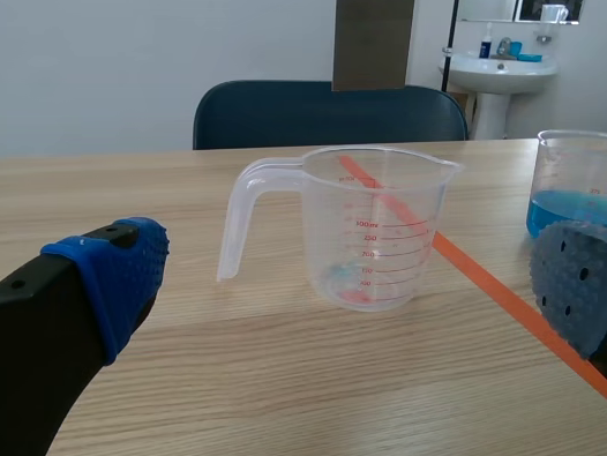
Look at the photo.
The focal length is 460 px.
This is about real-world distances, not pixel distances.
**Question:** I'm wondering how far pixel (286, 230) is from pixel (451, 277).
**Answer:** about 14.2cm

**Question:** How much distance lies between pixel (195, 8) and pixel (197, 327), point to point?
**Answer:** about 120.0cm

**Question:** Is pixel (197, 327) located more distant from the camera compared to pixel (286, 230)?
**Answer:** no

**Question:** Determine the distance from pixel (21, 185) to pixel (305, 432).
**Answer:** about 42.4cm

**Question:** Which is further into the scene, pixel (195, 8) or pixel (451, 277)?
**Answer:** pixel (195, 8)

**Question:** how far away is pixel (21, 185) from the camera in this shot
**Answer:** about 47.2cm

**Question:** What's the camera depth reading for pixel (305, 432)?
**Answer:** about 19.7cm

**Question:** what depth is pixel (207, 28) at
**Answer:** about 127.4cm

